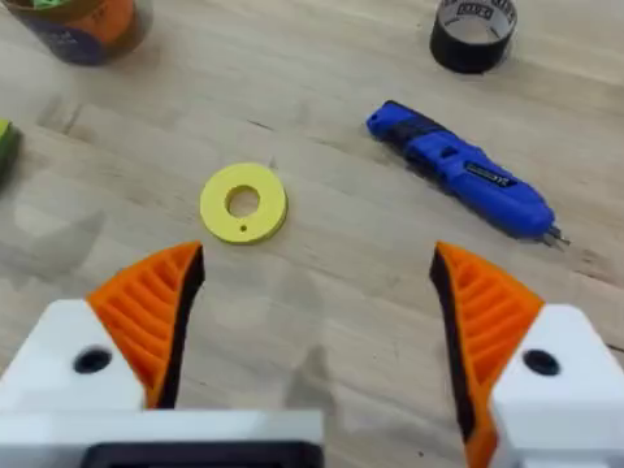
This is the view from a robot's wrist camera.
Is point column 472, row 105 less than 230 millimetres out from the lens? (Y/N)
N
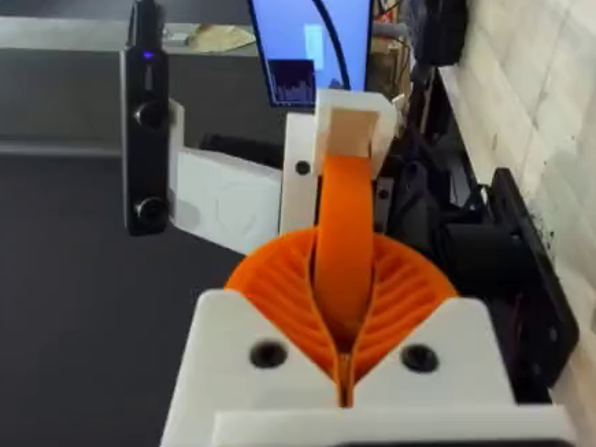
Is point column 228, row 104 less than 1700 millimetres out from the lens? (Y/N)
N
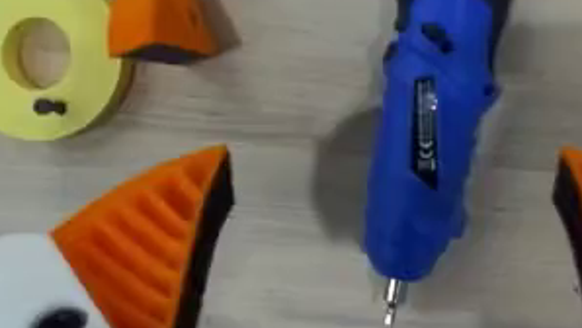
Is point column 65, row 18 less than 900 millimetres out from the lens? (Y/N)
Y
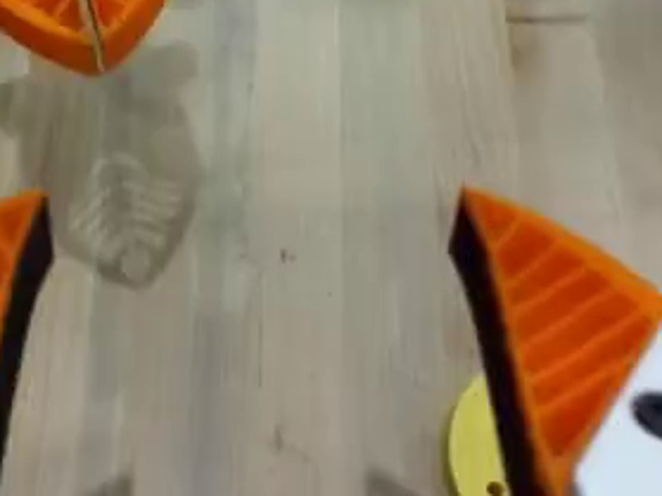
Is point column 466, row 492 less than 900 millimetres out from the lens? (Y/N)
Y
